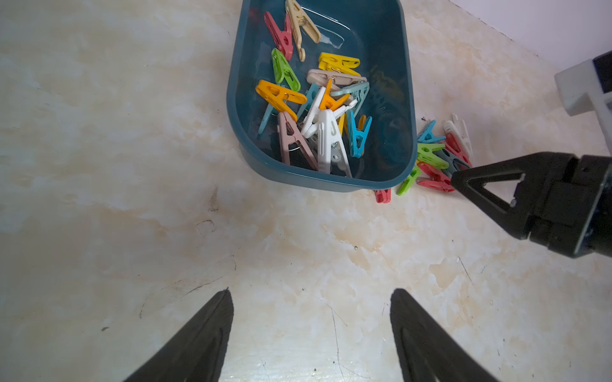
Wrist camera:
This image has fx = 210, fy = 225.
[INFO] the spot at pixel (x=324, y=104) vs the spot at pixel (x=470, y=115) closest: The spot at pixel (x=324, y=104)
[INFO] the spot at pixel (x=359, y=344) vs the spot at pixel (x=416, y=320) closest: The spot at pixel (x=416, y=320)
[INFO] the spot at pixel (x=77, y=142) vs the spot at pixel (x=219, y=89) closest: The spot at pixel (x=77, y=142)
[INFO] line length the spot at pixel (x=470, y=115) to the spot at pixel (x=352, y=218): 28.5 centimetres
[INFO] the spot at pixel (x=352, y=218) z-depth: 22.5 centimetres
[INFO] d(the spot at pixel (x=359, y=344), the spot at pixel (x=324, y=104)): 21.8 centimetres
